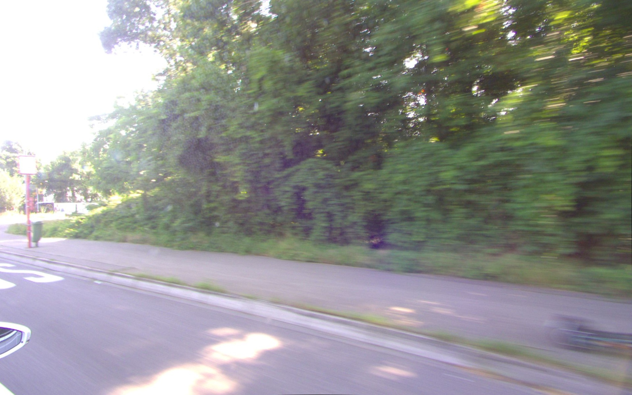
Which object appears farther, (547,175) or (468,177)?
(468,177)

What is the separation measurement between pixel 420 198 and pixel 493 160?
67.3 inches

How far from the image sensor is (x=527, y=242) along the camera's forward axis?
21.1 feet

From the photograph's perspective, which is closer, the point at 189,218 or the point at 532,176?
the point at 532,176

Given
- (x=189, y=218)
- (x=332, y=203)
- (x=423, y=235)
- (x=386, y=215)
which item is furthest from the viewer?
(x=189, y=218)

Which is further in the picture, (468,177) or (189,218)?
(189,218)

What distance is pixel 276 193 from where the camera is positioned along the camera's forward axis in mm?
10070

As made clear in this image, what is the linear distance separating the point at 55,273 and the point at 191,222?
477 cm

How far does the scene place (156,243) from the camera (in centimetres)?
1176

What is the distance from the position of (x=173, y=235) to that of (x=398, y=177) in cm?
848

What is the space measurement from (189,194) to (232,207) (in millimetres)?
2695

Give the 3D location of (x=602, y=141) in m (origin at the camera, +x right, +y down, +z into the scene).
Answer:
(4.71, -0.98, 5.31)

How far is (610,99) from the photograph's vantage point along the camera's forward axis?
5.29 metres

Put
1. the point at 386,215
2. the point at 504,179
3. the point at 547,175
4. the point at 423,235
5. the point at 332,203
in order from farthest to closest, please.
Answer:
the point at 332,203, the point at 386,215, the point at 423,235, the point at 504,179, the point at 547,175

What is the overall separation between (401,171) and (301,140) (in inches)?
138

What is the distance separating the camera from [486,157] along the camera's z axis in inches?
268

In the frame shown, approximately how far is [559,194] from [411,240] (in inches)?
118

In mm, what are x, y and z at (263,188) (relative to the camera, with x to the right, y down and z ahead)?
(-1706, -474, 10402)

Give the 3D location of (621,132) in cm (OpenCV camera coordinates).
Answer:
(483, -108, 512)

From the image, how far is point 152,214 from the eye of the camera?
13.6m

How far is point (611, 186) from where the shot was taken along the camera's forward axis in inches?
227

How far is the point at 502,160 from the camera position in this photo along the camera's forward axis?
6586mm

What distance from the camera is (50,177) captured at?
40721 millimetres
